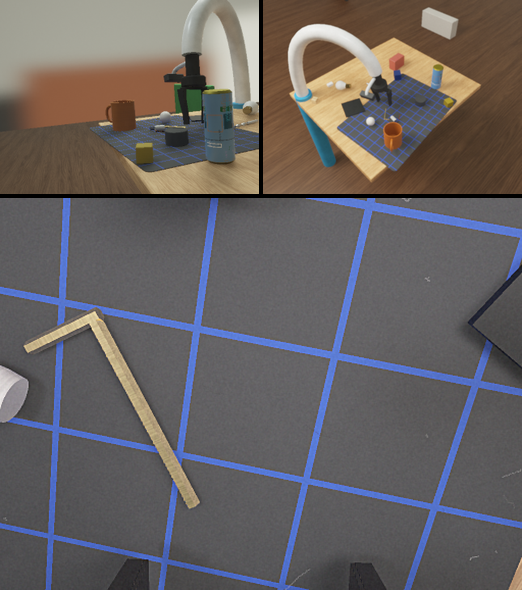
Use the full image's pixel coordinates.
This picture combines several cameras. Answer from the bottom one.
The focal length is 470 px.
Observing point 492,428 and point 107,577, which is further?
point 107,577

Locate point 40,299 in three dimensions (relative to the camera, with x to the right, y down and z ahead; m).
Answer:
(-0.067, -0.029, 0.142)

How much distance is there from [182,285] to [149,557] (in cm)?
9.5

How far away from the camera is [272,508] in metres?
0.16

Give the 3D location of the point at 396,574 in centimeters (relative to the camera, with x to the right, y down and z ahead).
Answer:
(4.6, 6.1, 15.8)

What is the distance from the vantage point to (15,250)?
0.14 metres

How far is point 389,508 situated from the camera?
0.15 m

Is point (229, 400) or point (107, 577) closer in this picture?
point (229, 400)

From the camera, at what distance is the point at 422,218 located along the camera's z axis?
12.6 cm

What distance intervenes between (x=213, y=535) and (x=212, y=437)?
1.42 inches

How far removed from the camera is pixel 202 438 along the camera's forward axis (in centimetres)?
15.1

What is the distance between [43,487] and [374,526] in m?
0.11

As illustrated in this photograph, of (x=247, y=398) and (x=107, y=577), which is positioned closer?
(x=247, y=398)

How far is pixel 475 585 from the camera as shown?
15.7 centimetres

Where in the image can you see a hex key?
(127, 382)

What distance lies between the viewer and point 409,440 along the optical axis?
14.4cm

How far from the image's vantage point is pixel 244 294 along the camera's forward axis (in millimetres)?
136
